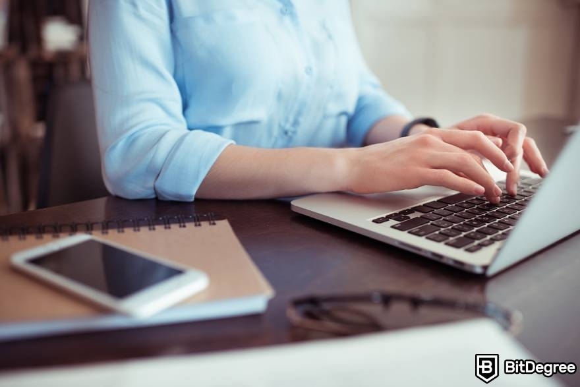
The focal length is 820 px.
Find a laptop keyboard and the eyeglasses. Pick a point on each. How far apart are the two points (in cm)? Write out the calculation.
Laptop keyboard: at (466, 217), depth ≈ 72.3 cm
Eyeglasses: at (389, 313), depth ≈ 58.2 cm
Gap across the image ≈ 10.6 cm
Depth gap = 72.3 − 58.2 = 14.1 cm
Total distance = √(gap across the image² + depth gap²) = √(10.6² + 14.1²) = 17.6 cm
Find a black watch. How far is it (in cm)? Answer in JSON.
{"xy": [418, 121], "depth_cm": 101.0}
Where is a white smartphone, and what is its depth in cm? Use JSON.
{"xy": [111, 274], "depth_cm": 58.6}
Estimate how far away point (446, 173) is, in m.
0.751
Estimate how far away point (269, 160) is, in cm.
80.5
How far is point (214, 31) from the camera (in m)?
0.885
